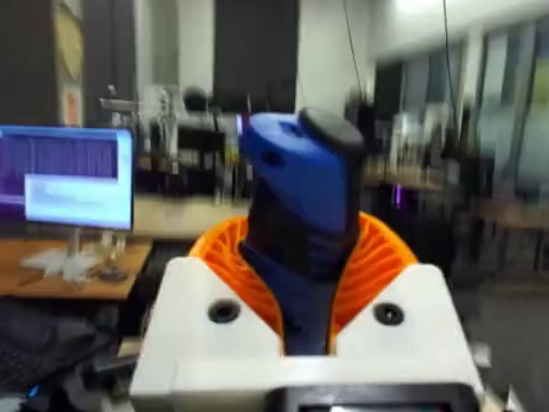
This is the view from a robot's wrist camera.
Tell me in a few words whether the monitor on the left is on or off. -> It is switched on.
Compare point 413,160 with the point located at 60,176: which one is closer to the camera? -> The point located at 60,176
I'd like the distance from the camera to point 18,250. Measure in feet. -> Approx. 5.6 feet
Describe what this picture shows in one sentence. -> A white gripper with ribbed orange fingers holds a blue and black object in a blurry, cluttered workspace with a computer monitor on a desk to the left.
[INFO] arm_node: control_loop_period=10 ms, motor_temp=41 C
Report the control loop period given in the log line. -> The control loop period is 10 ms.
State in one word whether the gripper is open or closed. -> Closed
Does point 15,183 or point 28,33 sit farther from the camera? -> Point 28,33
